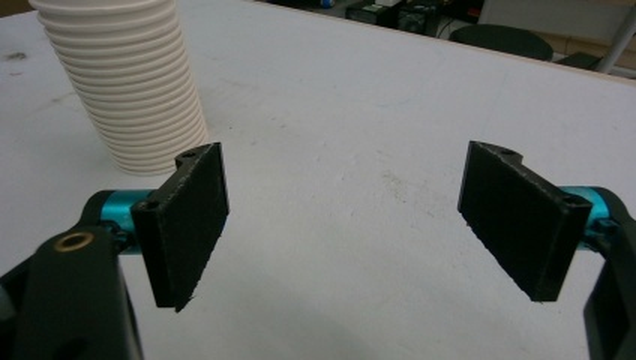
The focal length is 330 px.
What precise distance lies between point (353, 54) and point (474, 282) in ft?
1.003

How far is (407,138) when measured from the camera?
266 millimetres

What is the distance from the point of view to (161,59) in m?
0.191

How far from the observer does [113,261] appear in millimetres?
60

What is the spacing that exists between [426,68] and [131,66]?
0.300m

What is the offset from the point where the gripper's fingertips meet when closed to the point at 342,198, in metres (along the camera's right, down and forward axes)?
(0.008, 0.006, 0.103)

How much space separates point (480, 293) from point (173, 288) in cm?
15.3

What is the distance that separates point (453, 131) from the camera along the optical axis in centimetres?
27.5

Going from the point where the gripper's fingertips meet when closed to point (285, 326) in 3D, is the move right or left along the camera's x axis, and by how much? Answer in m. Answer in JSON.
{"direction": "left", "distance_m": 0.024}

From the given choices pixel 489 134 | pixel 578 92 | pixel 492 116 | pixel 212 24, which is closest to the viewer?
pixel 489 134

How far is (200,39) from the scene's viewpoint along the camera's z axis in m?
0.427

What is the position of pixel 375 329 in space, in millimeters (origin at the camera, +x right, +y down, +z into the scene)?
(27, 71, 153)

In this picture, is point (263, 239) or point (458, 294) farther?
point (263, 239)

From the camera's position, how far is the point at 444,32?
1.913 m

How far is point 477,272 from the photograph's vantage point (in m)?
0.176

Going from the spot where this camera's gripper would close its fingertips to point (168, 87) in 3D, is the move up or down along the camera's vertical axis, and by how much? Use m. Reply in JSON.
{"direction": "up", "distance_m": 0.064}

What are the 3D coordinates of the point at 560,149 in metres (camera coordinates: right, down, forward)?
(0.194, -0.024, 0.259)

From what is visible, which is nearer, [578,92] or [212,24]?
[578,92]

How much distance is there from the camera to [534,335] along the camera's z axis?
0.152 metres

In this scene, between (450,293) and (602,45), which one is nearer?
(450,293)

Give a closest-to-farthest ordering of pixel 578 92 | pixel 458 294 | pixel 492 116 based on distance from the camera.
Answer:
pixel 458 294 → pixel 492 116 → pixel 578 92

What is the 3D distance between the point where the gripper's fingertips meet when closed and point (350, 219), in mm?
92

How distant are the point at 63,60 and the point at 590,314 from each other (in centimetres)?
24.9

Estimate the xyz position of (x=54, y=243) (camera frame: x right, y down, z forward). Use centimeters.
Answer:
(-5.2, 1.3, 6.4)

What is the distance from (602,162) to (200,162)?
0.294 metres

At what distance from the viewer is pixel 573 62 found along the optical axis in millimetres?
1553

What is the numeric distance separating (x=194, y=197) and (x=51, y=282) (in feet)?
0.121
